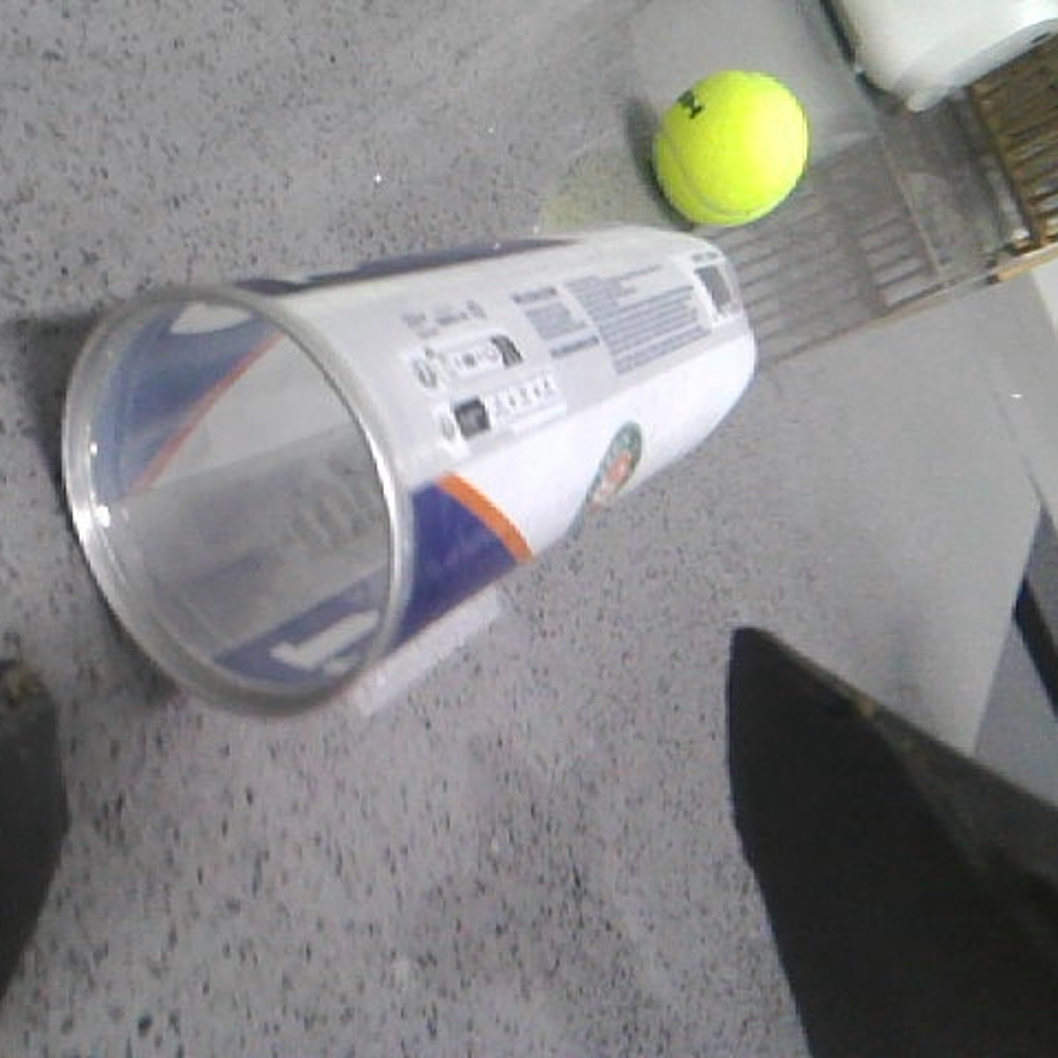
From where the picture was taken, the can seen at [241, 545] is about 23.2 centimetres away.
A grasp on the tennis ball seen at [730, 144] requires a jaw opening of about 6.5 centimetres.
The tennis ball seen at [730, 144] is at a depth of 46.4 centimetres.
